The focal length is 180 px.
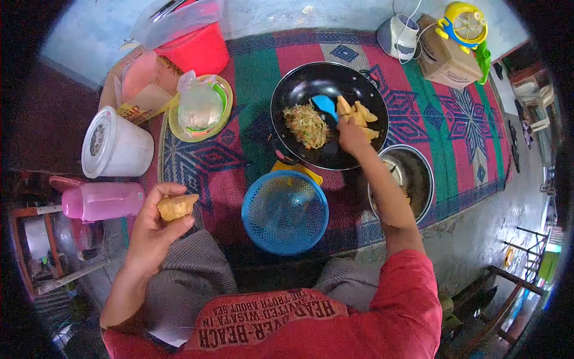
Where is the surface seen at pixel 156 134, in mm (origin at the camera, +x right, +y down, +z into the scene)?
(-520, -200, 560)

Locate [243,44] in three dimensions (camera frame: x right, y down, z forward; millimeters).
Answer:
(-189, -579, 575)

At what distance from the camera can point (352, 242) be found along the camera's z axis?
57.2 centimetres

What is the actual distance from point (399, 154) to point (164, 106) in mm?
885

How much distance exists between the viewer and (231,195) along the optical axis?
571 millimetres

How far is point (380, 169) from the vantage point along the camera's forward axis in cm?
34.1

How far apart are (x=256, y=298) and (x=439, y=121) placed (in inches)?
34.98

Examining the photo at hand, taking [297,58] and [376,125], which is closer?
[376,125]

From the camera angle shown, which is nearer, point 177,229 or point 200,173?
point 177,229

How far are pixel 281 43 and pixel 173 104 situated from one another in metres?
0.480

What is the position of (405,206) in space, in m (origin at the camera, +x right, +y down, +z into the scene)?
(0.220, 0.041, 0.299)

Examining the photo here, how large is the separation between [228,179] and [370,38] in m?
0.860

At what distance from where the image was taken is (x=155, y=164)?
0.559 meters

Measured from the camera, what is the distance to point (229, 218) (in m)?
0.576

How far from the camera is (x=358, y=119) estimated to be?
528 millimetres

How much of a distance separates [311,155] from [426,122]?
51.5cm

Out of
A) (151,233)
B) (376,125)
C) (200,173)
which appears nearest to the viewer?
(151,233)

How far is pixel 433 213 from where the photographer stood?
0.570 meters

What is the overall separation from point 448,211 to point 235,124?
91.5 cm

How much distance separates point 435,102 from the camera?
0.567m

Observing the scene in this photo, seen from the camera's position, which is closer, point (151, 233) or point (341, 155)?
point (151, 233)

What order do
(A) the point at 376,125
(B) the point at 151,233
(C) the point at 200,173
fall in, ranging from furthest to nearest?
(C) the point at 200,173 → (A) the point at 376,125 → (B) the point at 151,233

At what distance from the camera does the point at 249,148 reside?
569mm
